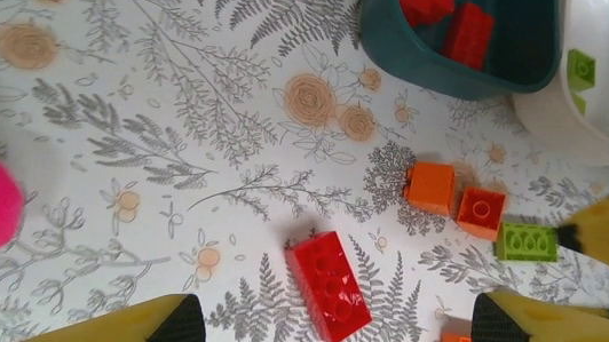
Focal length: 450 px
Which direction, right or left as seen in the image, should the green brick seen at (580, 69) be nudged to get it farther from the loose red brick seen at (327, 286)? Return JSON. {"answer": "right"}
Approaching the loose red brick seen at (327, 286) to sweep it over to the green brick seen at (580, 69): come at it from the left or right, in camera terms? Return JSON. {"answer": "left"}
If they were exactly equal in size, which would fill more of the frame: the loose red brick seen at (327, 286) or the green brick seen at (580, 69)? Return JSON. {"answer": "the loose red brick"}
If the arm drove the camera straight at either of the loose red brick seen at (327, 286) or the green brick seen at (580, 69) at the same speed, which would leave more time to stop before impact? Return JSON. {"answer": "the green brick"}
